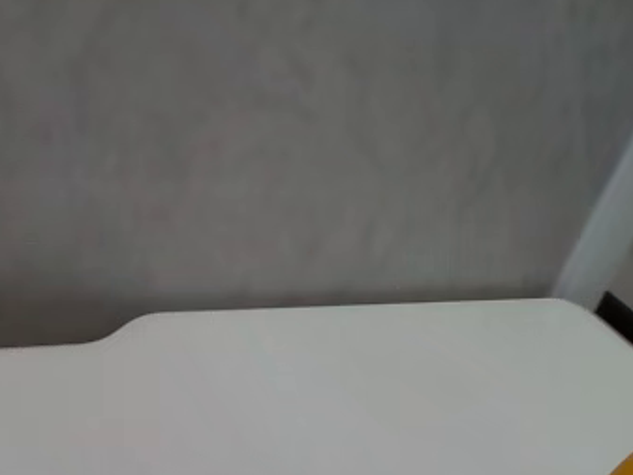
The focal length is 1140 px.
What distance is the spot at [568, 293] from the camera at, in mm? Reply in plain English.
The spot at [568, 293] sits 769 millimeters from the camera.
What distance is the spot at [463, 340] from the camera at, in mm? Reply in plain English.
The spot at [463, 340] sits 660 millimeters from the camera.
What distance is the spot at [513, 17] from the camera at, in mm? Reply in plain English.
The spot at [513, 17] sits 597 millimeters from the camera.
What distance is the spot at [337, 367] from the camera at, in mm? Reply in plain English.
The spot at [337, 367] sits 586 millimeters from the camera.
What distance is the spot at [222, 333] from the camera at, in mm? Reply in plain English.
The spot at [222, 333] sits 571 millimeters from the camera.
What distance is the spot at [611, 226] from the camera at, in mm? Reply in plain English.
The spot at [611, 226] sits 743 millimeters from the camera.
